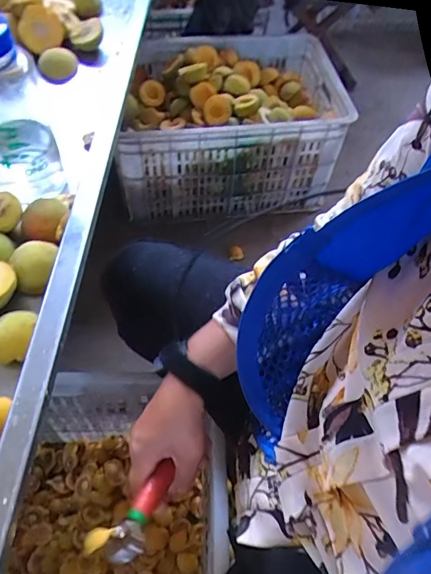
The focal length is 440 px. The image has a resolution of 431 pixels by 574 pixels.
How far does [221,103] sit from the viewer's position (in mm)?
984

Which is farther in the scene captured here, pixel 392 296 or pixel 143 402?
pixel 143 402

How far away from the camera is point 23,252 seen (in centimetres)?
50.9

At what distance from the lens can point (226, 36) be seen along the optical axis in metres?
1.084

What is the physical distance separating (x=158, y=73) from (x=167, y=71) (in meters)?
0.071

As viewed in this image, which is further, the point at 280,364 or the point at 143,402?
the point at 143,402

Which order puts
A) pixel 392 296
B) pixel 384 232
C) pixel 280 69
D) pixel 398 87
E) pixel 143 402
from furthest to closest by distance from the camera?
1. pixel 398 87
2. pixel 280 69
3. pixel 143 402
4. pixel 392 296
5. pixel 384 232

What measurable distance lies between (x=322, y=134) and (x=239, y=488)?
0.766 metres

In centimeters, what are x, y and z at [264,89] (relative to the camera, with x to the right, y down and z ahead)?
(11.6, -46.8, 104.8)

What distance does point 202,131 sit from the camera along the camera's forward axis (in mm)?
883

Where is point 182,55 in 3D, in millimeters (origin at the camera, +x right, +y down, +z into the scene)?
(-78, -551, 1051)

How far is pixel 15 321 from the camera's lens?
0.458 metres

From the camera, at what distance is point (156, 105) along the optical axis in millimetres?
1040

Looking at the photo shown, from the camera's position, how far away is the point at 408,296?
10.34 inches

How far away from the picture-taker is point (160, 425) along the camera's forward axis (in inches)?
15.12

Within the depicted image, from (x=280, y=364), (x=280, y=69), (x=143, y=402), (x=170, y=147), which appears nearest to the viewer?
(x=280, y=364)

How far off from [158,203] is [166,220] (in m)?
0.068

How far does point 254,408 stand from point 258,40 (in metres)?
1.066

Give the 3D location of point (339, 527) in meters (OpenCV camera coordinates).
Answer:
(0.081, 0.157, 0.289)

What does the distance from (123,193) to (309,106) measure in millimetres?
474

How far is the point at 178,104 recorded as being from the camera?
1.024 metres

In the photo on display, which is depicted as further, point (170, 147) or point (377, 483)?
point (170, 147)

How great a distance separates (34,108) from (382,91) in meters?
1.144
